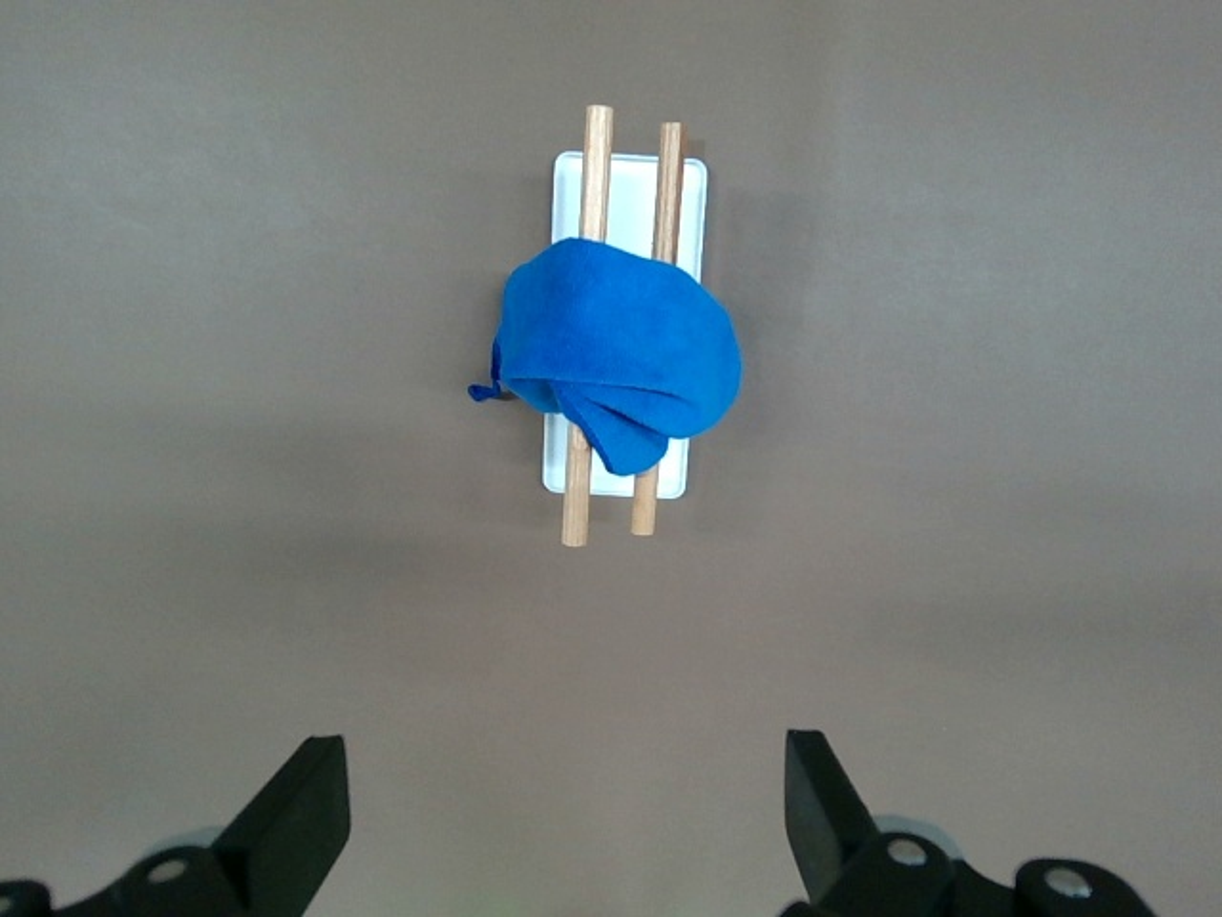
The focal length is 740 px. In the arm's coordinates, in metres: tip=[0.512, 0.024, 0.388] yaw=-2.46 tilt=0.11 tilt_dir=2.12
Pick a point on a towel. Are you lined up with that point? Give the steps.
Towel: at (613, 342)
Going straight down, the gripper lands at: (611, 444)
Offset right in the image ≈ 0.007 m
Offset up in the image ≈ 0.080 m
Image right, in the arm's axes = (cos(yaw), sin(yaw)) = (cos(-2.46), sin(-2.46)) = (-0.777, -0.630)
Image up, in the arm's axes = (-sin(yaw), cos(yaw)) = (0.630, -0.777)
Move = offset right × image right + offset up × image up = 0.007 × (-0.777, -0.630) + 0.080 × (0.630, -0.777) = (0.045, -0.067) m
Target = tip + move = (0.512, 0.024) + (0.045, -0.067) = (0.557, -0.043) m
Length of the move = √(0.045² + (-0.067)²) = 0.081 m
Lined up (within 0.02 m)? 0.081 ≥ 0.02, so no
